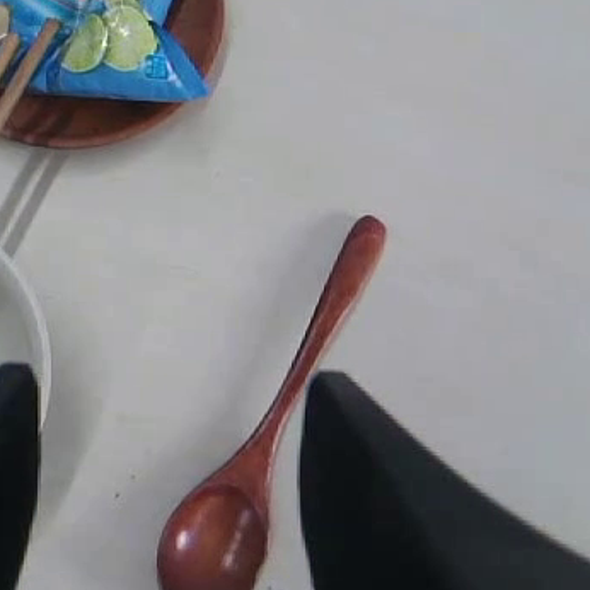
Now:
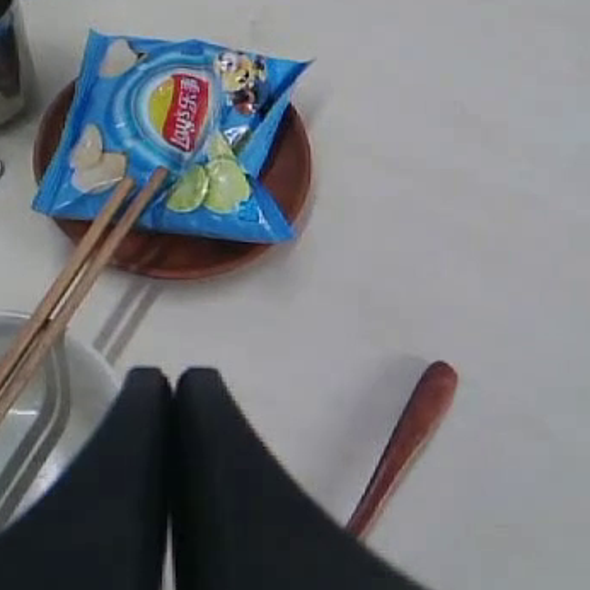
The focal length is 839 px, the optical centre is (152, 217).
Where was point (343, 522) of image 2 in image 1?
[274, 392]
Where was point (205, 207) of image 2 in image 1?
[106, 64]
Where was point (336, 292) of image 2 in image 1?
[256, 148]
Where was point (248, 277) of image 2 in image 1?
[159, 138]
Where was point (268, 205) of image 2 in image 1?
[178, 57]
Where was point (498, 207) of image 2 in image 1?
[425, 40]
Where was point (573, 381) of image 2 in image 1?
[503, 224]
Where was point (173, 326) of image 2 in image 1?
[80, 200]
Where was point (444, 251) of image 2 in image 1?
[369, 94]
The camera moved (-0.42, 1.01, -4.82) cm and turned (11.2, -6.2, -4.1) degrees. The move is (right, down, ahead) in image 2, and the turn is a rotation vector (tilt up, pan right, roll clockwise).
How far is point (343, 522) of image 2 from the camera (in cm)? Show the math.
Same point in image 1: (274, 392)
Lens distortion: small
Without the rotation = (274, 392) rotated by (-11.2, 6.2, 4.1) degrees = (360, 592)
Shift in y = 592 - 522 = 70 px
Pixels from centre = 592 - 217 = 375 px
Depth = (focal length * move down - pixels from centre * move ahead) / shift = (839 * 1.01 - 375 * (-4.82)) / 70 = (847.39 - (-1807.5)) / 70 = 2654.89 / 70 = 37.9 cm
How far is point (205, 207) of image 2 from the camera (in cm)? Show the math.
Same point in image 1: (106, 64)
Lens distortion: small
Without the rotation = (106, 64) rotated by (-11.2, 6.2, 4.1) degrees = (202, 230)
Shift in y = 230 - 207 = 23 px
Pixels from centre = 230 - 217 = 13 px
Depth = (focal length * move down - pixels from centre * move ahead) / shift = (839 * 1.01 - 13 * (-4.82)) / 23 = (847.39 - (-62.66)) / 23 = 910.05 / 23 = 39.6 cm
